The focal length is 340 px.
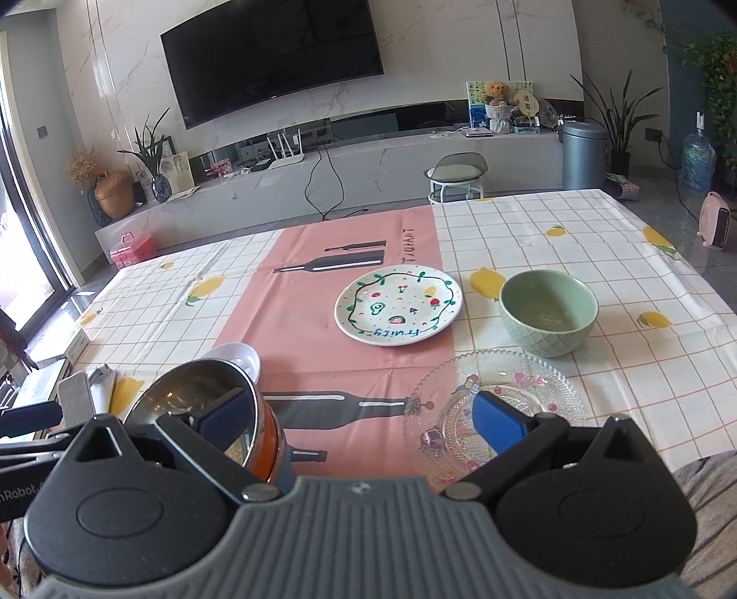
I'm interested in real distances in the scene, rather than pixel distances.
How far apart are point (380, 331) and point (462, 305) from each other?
3.73 inches

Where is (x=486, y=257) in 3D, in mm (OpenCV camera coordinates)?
(172, -73, 458)

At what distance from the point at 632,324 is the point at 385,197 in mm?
1612

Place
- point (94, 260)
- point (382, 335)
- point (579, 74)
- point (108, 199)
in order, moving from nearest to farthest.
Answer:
point (382, 335), point (579, 74), point (108, 199), point (94, 260)

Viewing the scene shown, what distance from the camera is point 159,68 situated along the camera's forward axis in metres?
1.505

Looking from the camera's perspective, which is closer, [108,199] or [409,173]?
[409,173]

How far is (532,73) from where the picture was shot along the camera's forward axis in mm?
1443

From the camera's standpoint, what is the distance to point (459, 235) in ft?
1.709

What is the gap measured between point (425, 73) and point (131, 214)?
2154 mm

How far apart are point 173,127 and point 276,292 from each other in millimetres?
2074

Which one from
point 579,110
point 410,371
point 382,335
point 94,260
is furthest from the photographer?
point 94,260

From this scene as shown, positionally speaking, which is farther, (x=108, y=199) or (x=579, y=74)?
(x=108, y=199)

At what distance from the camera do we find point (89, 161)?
5.759ft

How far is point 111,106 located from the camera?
1.641 m

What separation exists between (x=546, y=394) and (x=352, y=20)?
1.899 metres

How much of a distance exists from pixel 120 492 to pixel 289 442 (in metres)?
0.258

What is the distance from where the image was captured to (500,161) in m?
1.578

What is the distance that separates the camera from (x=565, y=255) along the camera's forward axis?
1.404ft

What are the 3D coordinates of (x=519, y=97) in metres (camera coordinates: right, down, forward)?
(0.867, -1.180, 1.506)

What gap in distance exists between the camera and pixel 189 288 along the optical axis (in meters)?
0.568

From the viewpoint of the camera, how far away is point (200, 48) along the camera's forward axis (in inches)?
55.00

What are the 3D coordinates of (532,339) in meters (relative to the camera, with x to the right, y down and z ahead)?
(0.146, 0.025, 0.272)
